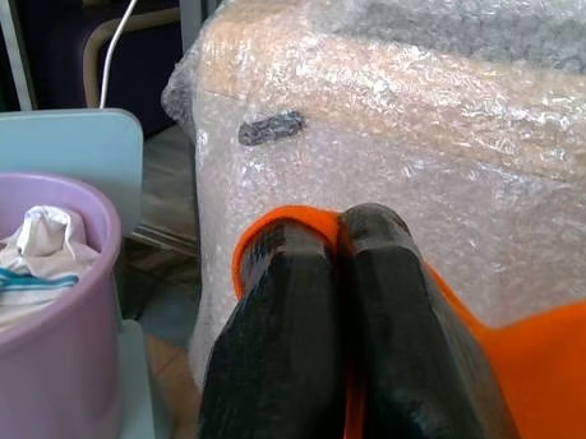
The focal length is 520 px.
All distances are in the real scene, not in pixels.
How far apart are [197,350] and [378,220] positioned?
43.5cm

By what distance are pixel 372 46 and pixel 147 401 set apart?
0.574m

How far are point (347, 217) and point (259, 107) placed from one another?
26.0 centimetres

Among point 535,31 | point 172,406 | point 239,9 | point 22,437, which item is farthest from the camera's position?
point 172,406

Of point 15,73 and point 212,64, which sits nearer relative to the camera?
point 212,64

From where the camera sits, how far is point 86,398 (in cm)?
53.1

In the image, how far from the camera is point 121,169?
27.05 inches

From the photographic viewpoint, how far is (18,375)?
431 mm

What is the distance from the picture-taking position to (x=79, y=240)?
595mm

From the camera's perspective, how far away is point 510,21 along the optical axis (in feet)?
0.872

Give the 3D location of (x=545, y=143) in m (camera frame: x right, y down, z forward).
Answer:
(0.123, -0.037, 0.252)

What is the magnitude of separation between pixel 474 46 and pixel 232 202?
0.196m

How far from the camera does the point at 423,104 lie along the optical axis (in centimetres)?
27.9

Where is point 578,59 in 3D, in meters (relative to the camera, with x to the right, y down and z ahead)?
(0.136, -0.076, 0.244)

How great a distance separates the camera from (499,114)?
259 mm

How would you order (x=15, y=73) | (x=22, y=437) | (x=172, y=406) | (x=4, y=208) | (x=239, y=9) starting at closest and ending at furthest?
(x=239, y=9)
(x=22, y=437)
(x=4, y=208)
(x=172, y=406)
(x=15, y=73)

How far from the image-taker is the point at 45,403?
47.4 cm

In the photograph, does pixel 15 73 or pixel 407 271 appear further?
pixel 15 73

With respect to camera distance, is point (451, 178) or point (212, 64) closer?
point (451, 178)

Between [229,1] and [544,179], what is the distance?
0.232 metres

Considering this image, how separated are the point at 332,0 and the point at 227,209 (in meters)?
0.164

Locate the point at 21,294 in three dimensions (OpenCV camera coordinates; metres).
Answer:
(-0.281, 0.077, 0.532)

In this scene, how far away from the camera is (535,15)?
26.3cm
